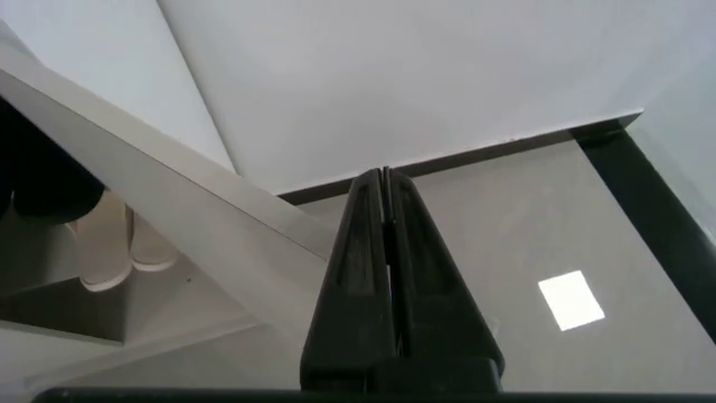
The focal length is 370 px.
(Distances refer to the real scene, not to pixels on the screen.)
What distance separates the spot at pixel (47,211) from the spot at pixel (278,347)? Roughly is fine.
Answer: Approximately 21in.
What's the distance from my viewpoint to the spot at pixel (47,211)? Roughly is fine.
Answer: Approximately 14in.
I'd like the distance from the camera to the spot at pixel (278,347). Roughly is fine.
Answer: Approximately 31in.
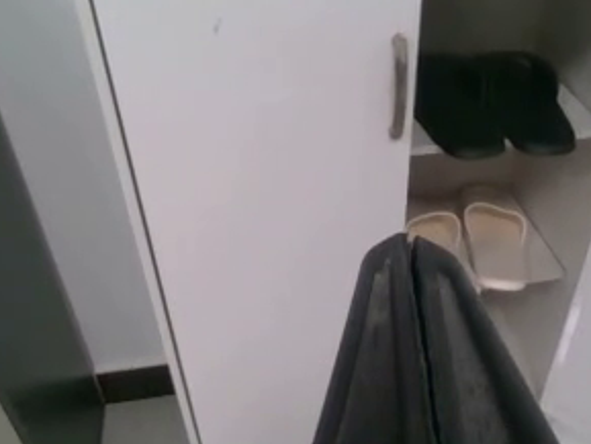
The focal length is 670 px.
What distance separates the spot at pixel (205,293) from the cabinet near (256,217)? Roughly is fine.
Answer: Approximately 4in.
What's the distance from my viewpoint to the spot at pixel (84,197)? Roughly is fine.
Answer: Approximately 34in.
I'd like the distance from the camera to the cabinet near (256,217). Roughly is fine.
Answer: Approximately 24in.
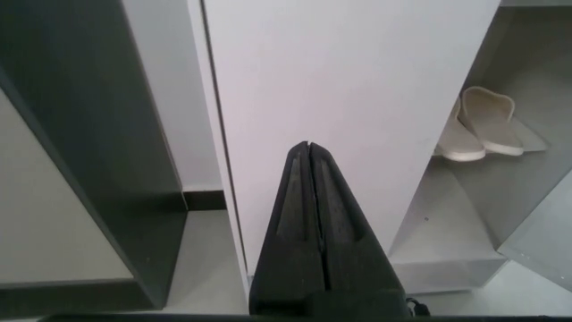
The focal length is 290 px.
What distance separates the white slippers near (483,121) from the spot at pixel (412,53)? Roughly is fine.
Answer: Approximately 11in.
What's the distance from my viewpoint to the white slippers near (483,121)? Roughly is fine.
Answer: Approximately 18in.
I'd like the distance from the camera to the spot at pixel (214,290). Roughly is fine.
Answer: Approximately 23in.
